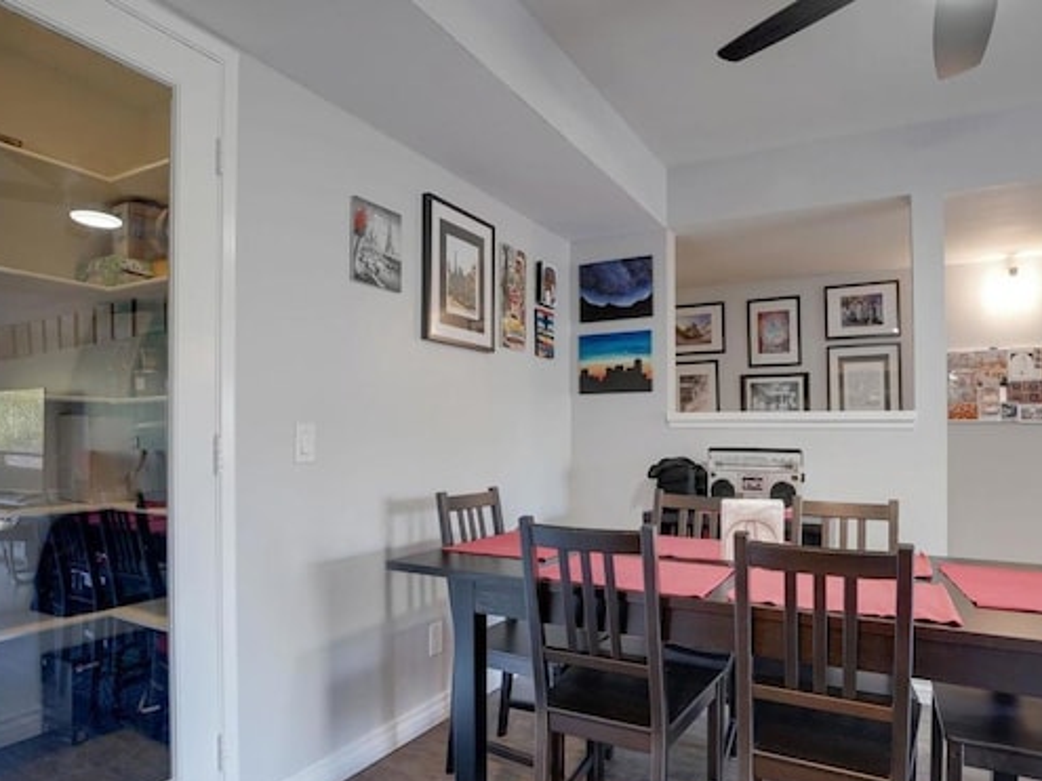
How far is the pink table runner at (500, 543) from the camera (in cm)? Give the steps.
Edges: (449, 551), (553, 549)
True span ≈ 34.6 cm
Span in the image = sqrt((553 - 449)^2 + (551 - 549)^2) = 104 px
Focal length ≈ 660 px
Depth = focal length * true span / span in the image = 660 * 34.6 / 104 = 219.6 cm
